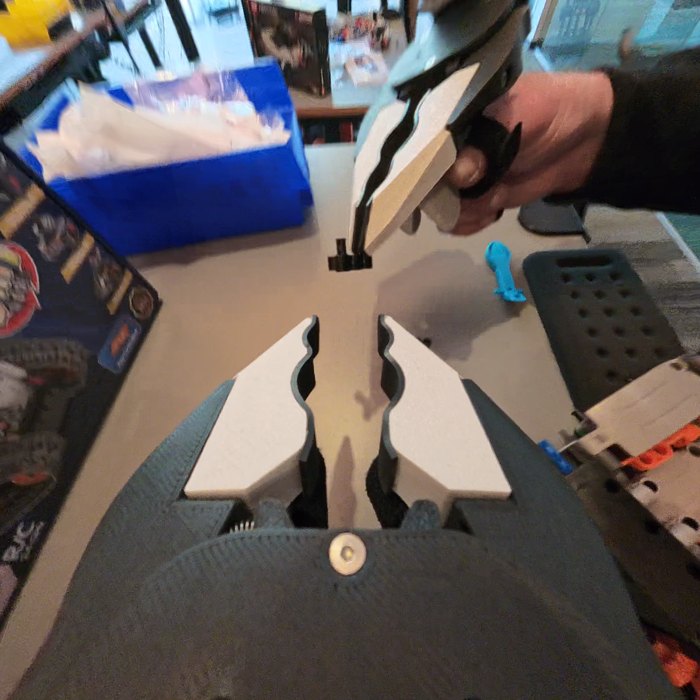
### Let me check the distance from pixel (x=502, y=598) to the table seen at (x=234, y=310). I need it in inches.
12.7 inches

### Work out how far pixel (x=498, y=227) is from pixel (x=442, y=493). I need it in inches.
15.1 inches

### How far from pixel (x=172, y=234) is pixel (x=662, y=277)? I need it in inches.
86.4 inches

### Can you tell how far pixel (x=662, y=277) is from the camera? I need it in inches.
60.1 inches

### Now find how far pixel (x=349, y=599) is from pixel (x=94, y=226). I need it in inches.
17.1 inches

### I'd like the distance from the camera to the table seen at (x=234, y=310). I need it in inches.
12.6 inches

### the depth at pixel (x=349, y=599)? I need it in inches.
1.7 inches

